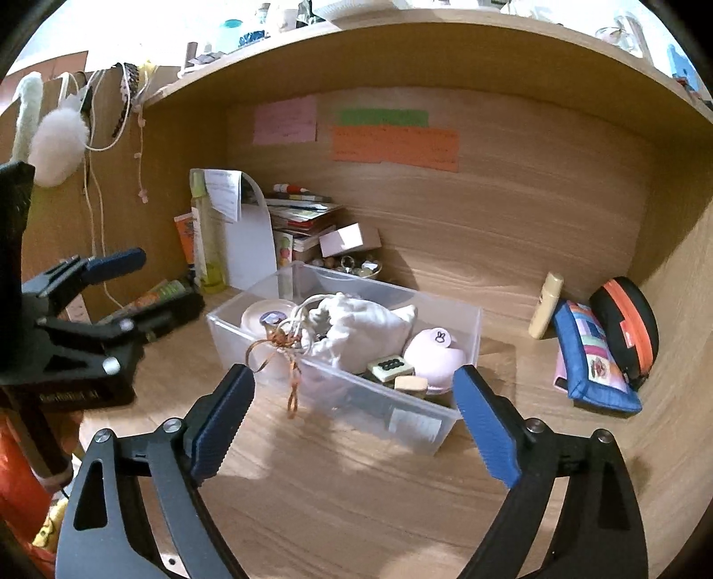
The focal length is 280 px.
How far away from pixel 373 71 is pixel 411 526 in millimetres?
475

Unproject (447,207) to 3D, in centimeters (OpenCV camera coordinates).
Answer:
(14.3, -13.4, 38.1)

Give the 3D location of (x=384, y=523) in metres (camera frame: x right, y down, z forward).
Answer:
(0.025, 0.172, 0.155)

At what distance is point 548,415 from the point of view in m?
0.230

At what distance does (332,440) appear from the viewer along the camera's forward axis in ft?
0.743

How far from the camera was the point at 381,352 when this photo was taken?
0.233 metres

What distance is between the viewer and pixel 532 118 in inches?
10.19

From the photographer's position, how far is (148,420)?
0.214m

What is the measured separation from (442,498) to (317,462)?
0.111 m

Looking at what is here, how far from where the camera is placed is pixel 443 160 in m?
0.351

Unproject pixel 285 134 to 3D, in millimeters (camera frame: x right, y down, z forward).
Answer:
(-122, -298, 434)

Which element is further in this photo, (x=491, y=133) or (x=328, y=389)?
(x=491, y=133)

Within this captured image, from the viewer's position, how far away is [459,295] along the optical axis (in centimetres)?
43.1

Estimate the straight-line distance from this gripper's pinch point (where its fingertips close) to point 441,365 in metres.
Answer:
0.123

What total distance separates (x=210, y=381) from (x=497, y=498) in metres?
0.317

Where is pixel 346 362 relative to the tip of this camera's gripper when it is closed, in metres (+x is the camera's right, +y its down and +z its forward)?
(-0.006, 0.016, 0.084)

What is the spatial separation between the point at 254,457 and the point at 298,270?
0.821 feet

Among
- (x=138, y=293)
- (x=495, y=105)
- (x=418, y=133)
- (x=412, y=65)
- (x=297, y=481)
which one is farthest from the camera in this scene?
(x=138, y=293)

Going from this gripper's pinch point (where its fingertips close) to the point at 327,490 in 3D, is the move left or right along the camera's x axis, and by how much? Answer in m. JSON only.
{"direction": "left", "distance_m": 0.021}

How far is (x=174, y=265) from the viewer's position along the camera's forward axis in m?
0.458

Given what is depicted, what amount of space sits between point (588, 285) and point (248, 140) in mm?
674

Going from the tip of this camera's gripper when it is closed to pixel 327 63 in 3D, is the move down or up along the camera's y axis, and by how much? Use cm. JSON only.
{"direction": "up", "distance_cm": 31.1}

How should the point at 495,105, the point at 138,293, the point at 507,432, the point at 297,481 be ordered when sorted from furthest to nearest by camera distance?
the point at 138,293 > the point at 495,105 > the point at 297,481 > the point at 507,432

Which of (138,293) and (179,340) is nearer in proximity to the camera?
(179,340)

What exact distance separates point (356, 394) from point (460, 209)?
31.0cm

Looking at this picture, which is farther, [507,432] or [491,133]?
[491,133]

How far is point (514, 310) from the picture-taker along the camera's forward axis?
0.396 metres
